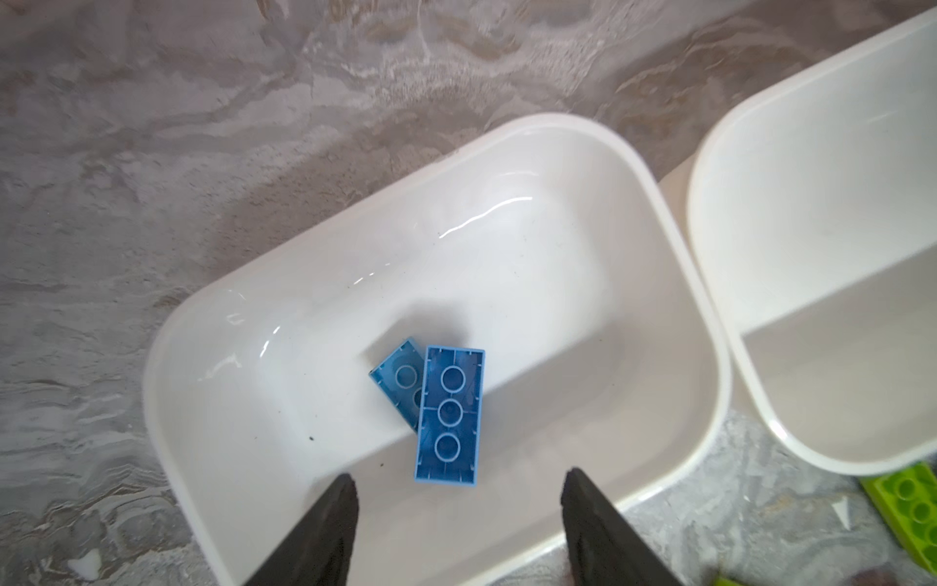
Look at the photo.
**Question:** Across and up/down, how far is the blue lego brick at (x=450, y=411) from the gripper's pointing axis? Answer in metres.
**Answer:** left by 0.005, down by 0.037

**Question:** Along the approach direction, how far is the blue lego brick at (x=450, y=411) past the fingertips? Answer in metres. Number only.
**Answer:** 0.065

